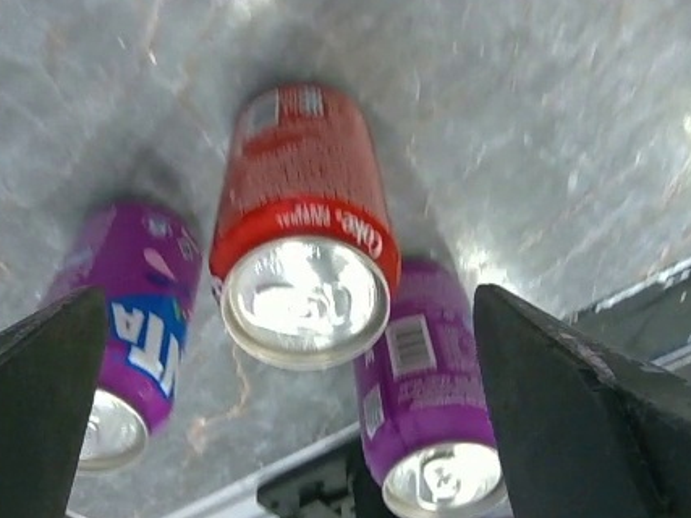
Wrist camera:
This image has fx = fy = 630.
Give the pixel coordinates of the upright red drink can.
293,204
